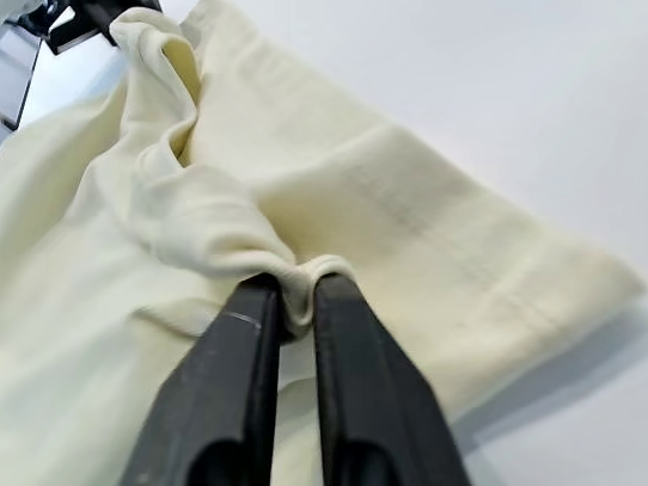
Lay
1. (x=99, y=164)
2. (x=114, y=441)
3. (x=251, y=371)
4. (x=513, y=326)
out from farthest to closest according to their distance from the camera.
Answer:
(x=99, y=164) → (x=114, y=441) → (x=513, y=326) → (x=251, y=371)

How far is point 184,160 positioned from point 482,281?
15.9 centimetres

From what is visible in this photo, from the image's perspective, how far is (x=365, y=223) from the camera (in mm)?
115

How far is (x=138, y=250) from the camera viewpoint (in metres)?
0.164

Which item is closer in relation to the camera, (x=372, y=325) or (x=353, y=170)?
(x=372, y=325)

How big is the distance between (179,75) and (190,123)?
0.113 ft

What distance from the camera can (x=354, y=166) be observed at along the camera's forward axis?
0.405 feet

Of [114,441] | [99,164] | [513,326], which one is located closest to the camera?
[513,326]

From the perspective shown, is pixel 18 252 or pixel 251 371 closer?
pixel 251 371

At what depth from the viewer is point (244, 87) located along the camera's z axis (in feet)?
0.635

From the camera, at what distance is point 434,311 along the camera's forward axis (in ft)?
0.321

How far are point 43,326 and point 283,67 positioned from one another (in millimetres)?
183

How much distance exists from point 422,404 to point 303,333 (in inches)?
1.41

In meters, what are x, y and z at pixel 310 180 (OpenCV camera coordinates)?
(-0.005, -0.022, 0.128)

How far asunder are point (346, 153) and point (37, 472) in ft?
0.549

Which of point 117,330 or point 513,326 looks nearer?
point 513,326

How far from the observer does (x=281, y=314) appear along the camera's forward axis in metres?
0.085

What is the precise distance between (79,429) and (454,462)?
139 millimetres

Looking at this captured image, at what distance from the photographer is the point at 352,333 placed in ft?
0.240

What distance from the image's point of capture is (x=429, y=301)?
99 millimetres

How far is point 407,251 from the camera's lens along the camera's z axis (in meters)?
0.107

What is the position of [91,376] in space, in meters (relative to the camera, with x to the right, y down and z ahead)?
(-0.094, 0.054, 0.140)

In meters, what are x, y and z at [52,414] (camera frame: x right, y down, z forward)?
(-0.114, 0.072, 0.143)
